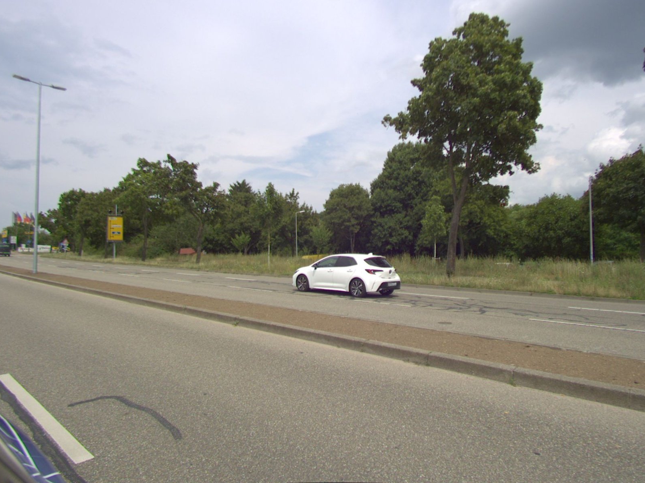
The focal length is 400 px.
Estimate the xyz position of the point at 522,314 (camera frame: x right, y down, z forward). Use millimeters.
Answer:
(4675, 1648, 9230)

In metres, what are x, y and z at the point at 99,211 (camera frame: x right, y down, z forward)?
(-27.87, -3.71, 51.46)

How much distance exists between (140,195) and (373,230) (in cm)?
2525

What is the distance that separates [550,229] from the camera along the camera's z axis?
3671cm

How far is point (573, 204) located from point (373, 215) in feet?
67.0

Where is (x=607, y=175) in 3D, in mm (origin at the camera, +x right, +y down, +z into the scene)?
(21055, -4764, 28929)

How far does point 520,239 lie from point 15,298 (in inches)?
1559

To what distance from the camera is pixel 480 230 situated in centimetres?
3964

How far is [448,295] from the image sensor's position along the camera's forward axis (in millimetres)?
14079

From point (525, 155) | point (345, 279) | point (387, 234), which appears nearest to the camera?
point (345, 279)

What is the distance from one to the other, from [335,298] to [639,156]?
87.5ft

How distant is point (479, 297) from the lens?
13544 mm

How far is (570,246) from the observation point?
35.6m

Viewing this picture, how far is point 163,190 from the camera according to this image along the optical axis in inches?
1394

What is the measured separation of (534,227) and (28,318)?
38.9 m

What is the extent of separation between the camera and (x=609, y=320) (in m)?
8.32

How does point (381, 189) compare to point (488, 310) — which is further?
point (381, 189)

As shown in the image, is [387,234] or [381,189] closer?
[387,234]

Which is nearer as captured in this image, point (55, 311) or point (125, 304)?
point (55, 311)

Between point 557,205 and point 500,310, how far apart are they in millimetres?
33012

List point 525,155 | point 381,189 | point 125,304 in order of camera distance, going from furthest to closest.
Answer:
point 381,189 > point 525,155 > point 125,304

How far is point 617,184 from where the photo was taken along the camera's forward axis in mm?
27834

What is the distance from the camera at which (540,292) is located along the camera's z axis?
49.0 ft
